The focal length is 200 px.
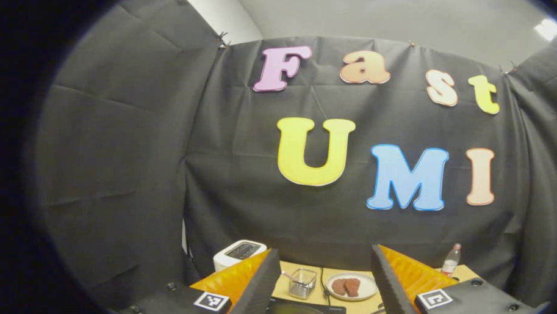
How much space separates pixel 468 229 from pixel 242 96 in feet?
4.823

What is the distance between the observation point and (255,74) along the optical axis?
1064mm

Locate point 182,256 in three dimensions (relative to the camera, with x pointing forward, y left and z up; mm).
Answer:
(842, 562, -590)

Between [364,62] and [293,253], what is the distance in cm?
120.8

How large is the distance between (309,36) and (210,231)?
1451 millimetres

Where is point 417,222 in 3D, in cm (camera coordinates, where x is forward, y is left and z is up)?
(67.0, -61.5, -34.3)

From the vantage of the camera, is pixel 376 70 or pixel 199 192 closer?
pixel 376 70

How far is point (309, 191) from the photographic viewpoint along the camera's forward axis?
2.798ft

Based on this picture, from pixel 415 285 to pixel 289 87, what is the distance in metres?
1.042

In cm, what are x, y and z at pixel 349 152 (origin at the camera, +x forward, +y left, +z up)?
(82.7, -31.7, 2.5)

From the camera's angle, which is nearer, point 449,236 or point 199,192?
point 449,236

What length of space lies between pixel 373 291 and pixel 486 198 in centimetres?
78.7

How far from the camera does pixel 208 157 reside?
1.016 metres

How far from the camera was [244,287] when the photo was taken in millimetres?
90

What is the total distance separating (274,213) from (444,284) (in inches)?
34.61

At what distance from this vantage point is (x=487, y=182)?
54.2 cm

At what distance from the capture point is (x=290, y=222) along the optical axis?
2.853ft

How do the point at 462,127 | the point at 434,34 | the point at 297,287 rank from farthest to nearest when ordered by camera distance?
the point at 434,34, the point at 462,127, the point at 297,287

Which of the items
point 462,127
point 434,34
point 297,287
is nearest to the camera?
point 297,287

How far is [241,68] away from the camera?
1.100 meters

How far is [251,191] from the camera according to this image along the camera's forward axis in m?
0.942

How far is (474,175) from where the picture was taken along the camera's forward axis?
1.926 ft

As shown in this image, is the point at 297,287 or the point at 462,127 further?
the point at 462,127
